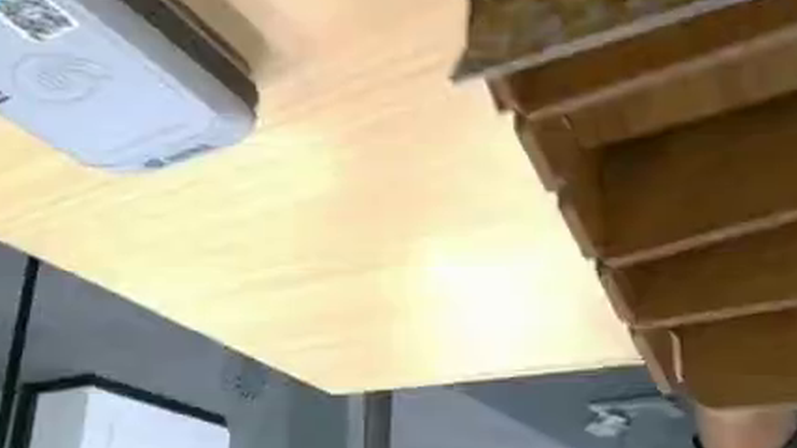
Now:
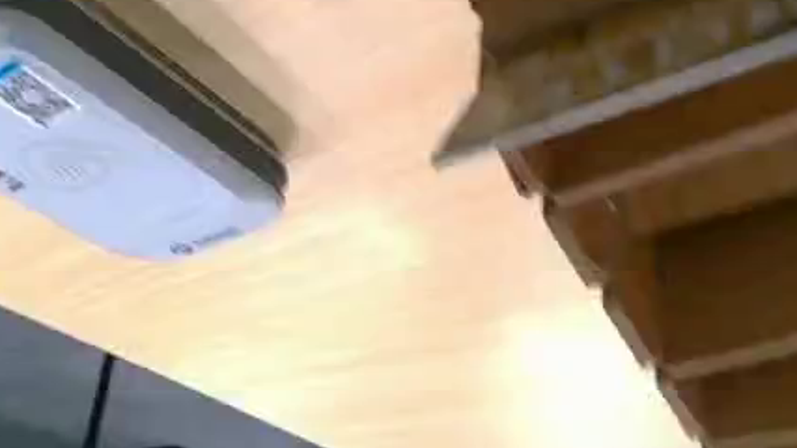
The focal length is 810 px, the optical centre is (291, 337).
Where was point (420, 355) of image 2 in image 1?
[362, 269]
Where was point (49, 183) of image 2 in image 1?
[35, 97]
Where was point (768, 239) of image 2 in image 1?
[688, 154]
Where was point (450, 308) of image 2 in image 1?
[394, 224]
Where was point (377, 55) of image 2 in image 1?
out of view
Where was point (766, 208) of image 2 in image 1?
[687, 128]
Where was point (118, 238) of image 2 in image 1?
[96, 151]
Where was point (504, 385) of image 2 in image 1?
[437, 298]
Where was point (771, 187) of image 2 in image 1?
[694, 110]
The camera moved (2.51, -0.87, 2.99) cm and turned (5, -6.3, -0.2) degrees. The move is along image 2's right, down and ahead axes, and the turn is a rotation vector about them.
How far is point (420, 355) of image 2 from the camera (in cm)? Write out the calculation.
In image 1: (362, 269)
Lens distortion: small
With the camera's turn undone = (362, 269) rotated by (-5, 6.3, 0.2) degrees = (453, 340)
Parallax in x = 453 - 420 = 33 px
Pixels from centre = 453 - 291 = 162 px
Depth = (focal length * move right - pixels from centre * move ahead) / parallax = (810 * 2.51 - 162 * 2.99) / 33 = (2033.1 - 484.38) / 33 = 1548.72 / 33 = 46.9 cm
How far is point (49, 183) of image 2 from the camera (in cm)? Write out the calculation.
In image 1: (35, 97)
Lens distortion: small
With the camera's turn undone = (35, 97) rotated by (-5, 6.3, 0.2) degrees = (135, 177)
Parallax in x = 135 - 49 = 86 px
Pixels from centre = 135 - 291 = -156 px
Depth = (focal length * move right - pixels from centre * move ahead) / parallax = (810 * 2.51 - (-156) * 2.99) / 86 = (2033.1 - (-466.44)) / 86 = 2499.54 / 86 = 29.1 cm
